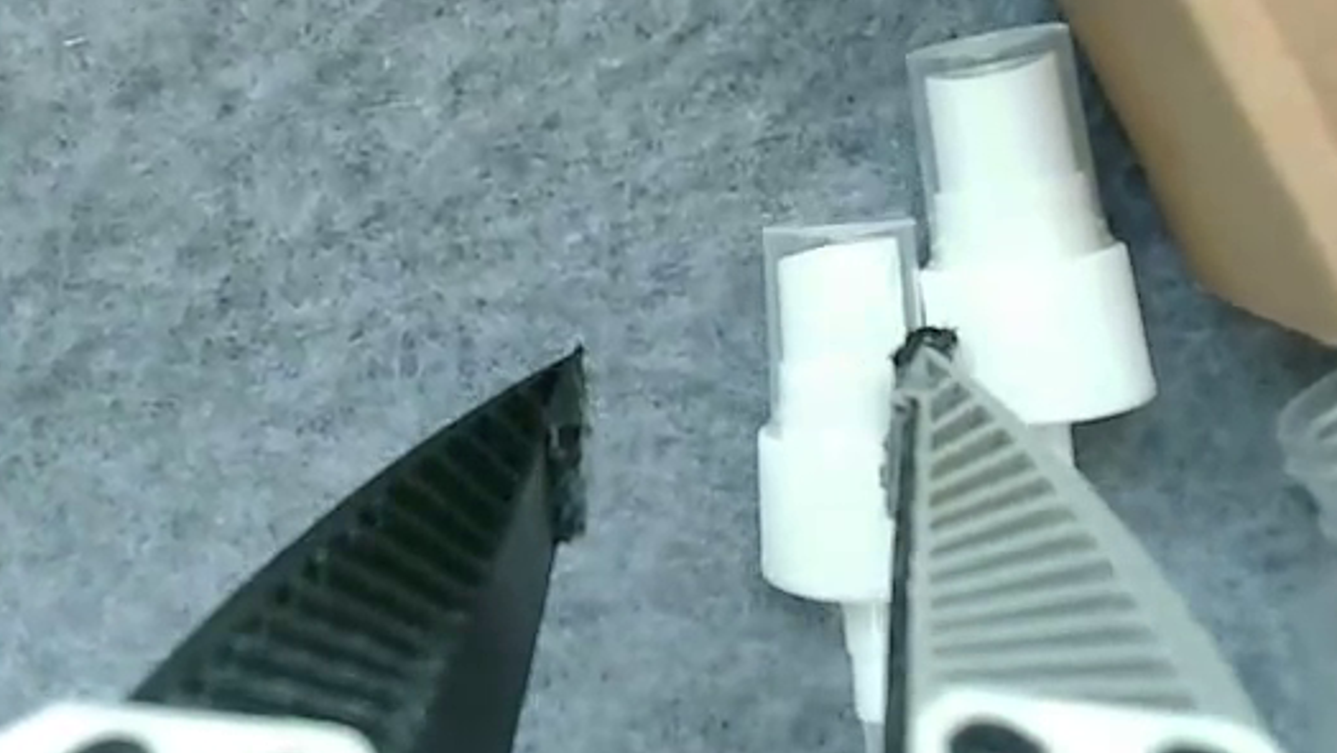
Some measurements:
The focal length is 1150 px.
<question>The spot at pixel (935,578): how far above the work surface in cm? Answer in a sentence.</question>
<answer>Its height is 4.8cm.</answer>
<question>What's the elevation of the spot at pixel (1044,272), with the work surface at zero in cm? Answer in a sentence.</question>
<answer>It's 1.7cm up.</answer>
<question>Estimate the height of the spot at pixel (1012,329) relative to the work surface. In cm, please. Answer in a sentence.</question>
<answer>It's 1.8cm up.</answer>
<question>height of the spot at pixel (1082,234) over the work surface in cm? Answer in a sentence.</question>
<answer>Its height is 1.6cm.</answer>
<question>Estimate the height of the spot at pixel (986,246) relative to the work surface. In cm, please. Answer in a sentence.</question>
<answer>Its height is 1.5cm.</answer>
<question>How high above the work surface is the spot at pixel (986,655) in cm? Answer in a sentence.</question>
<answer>It's 5.7cm up.</answer>
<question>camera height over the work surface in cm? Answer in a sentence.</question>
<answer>It's 14.2cm up.</answer>
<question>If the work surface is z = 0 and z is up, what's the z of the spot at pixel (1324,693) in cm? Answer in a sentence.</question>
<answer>Its height is 0.0cm.</answer>
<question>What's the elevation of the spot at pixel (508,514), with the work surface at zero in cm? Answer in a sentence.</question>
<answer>Its height is 3.9cm.</answer>
